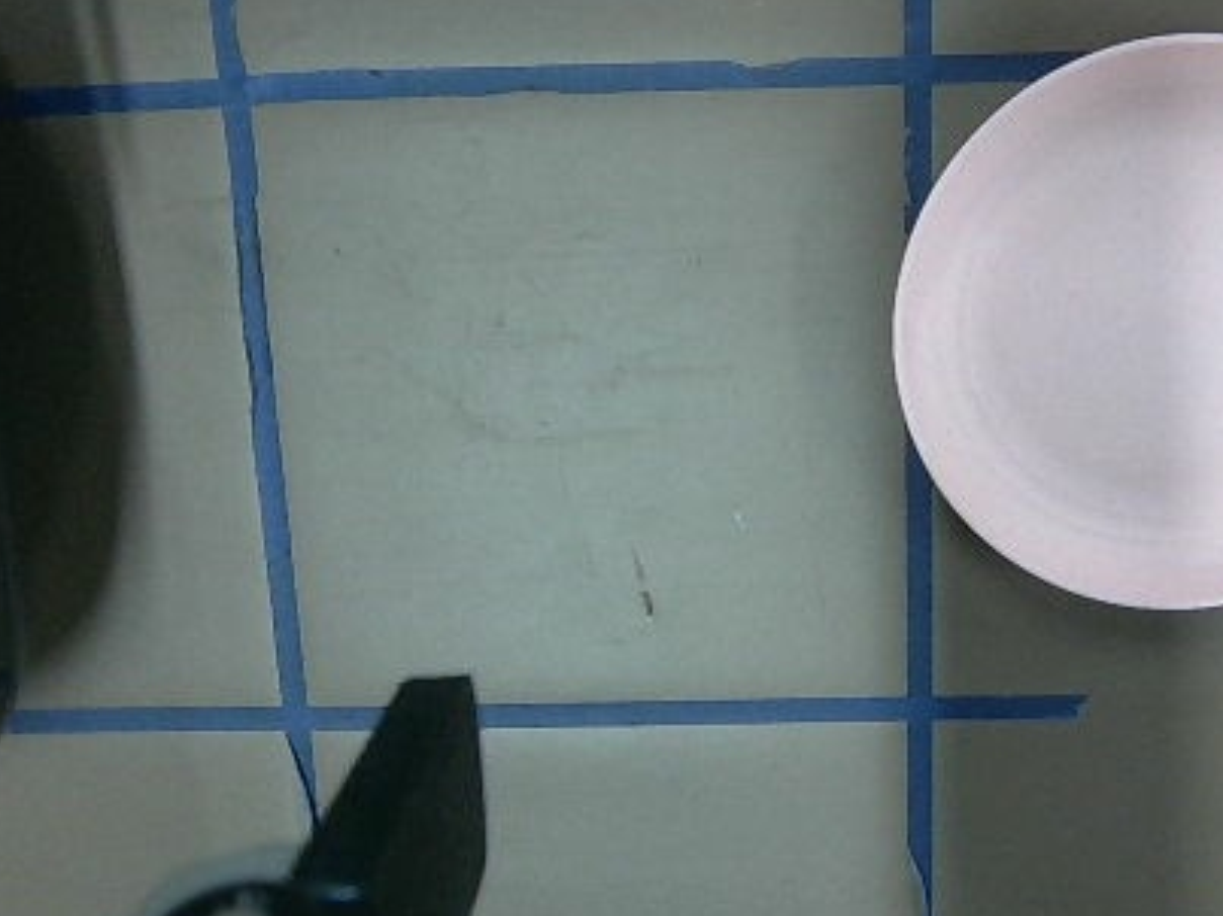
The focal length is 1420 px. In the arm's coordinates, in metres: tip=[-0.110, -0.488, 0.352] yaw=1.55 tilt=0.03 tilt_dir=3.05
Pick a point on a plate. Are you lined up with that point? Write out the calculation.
Plate: pixel (1185, 323)
Going straight down, the gripper lands at: (855, 297)
Offset right in the picture ≈ 0.117 m
Offset up in the picture ≈ -0.011 m
Picture right, in the arm's axes = (cos(yaw), sin(yaw)) = (cos(1.55), sin(1.55)) = (0.021, 1.000)
Picture up, in the arm's axes = (-sin(yaw), cos(yaw)) = (-1.000, 0.021)
Move = offset right × picture right + offset up × picture up = 0.117 × (0.021, 1.000) + (-0.011) × (-1.000, 0.021) = (0.013, 0.117) m
New position = tip + move = (-0.110, -0.488) + (0.013, 0.117) = (-0.097, -0.371) m
Length of the move = √(0.013² + 0.117²) = 0.118 m
Lined up (within 0.02 m)? 0.118 ≥ 0.02, so no
